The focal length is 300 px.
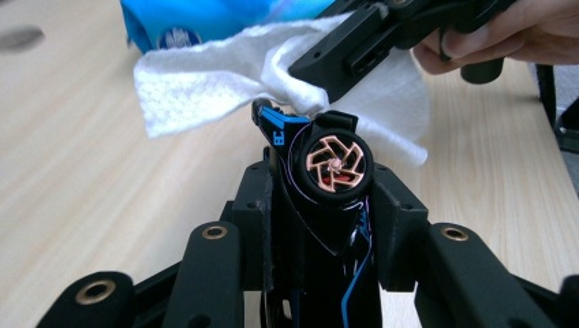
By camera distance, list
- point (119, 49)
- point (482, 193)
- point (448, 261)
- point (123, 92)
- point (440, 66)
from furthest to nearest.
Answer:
point (119, 49) > point (123, 92) > point (482, 193) > point (440, 66) > point (448, 261)

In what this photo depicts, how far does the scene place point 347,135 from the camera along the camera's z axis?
8.2cm

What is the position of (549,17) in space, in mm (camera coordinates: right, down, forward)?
(111, -63, 126)

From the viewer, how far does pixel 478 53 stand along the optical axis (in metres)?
0.158

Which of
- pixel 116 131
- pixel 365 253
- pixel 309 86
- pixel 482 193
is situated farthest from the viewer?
pixel 116 131

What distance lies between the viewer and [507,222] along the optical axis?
18.8cm

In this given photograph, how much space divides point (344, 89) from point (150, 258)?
142 mm

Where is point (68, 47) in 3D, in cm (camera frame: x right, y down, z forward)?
(-22.6, -12.0, 30.1)

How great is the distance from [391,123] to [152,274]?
0.496 ft

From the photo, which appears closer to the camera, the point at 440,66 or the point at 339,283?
the point at 339,283

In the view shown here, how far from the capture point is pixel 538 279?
16.6cm

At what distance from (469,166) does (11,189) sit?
12.51 inches

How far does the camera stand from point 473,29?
0.115 meters

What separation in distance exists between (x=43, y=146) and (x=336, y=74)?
0.229m

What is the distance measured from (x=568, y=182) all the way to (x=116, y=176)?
0.316 meters

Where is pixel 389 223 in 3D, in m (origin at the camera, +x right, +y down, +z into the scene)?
(0.025, 0.015, 0.074)

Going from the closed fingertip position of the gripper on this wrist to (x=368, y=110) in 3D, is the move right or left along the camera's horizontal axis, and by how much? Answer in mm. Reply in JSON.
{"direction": "right", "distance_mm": 27}

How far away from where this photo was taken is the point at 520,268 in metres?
0.169

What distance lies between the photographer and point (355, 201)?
0.262ft

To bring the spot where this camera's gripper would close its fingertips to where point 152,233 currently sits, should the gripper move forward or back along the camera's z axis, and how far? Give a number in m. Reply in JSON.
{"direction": "forward", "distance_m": 0.066}

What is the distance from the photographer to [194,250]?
0.063 m

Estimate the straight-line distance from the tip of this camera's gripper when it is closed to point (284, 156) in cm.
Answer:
3.3

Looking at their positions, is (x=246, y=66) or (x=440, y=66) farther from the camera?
(x=440, y=66)

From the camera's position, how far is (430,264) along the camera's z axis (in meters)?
0.066

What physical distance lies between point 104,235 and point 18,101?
0.553 feet

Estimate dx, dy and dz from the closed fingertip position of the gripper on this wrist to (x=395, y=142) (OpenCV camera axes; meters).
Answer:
(0.043, -0.018, 0.033)
